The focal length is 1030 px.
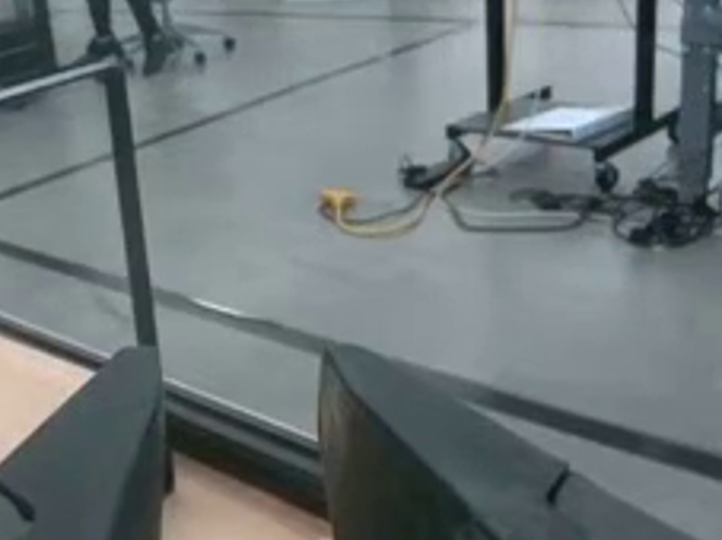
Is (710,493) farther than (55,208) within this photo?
No

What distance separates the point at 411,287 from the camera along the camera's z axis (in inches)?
110.23

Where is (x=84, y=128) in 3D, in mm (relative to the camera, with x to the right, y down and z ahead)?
(-1207, -617, 4369)

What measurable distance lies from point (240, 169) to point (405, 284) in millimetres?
1190

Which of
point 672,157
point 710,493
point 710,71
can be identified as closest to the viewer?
point 710,493

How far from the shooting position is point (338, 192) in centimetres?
346.3

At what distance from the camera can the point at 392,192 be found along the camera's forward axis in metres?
3.479

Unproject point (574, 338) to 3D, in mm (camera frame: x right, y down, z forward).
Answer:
(468, 152, 2530)

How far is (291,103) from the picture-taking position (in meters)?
4.616

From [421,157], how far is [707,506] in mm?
2098

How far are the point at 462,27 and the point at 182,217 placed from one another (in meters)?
2.650

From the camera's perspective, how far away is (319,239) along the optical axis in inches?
123.59

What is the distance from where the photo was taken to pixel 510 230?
3.159 metres

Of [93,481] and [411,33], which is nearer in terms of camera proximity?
[93,481]

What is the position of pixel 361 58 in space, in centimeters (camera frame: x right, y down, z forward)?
(-1.6, -105.2, 519.2)

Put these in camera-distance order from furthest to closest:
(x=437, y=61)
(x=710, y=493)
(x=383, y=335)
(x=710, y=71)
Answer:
(x=437, y=61) > (x=710, y=71) > (x=383, y=335) > (x=710, y=493)

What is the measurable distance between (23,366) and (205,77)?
4627 millimetres

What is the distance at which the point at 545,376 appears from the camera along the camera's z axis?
7.736 feet

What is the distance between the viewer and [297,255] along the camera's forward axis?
303.8cm

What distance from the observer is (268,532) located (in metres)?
0.411

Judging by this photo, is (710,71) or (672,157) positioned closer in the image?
(710,71)

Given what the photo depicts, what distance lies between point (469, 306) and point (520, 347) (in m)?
0.238

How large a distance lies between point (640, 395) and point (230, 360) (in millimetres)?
882
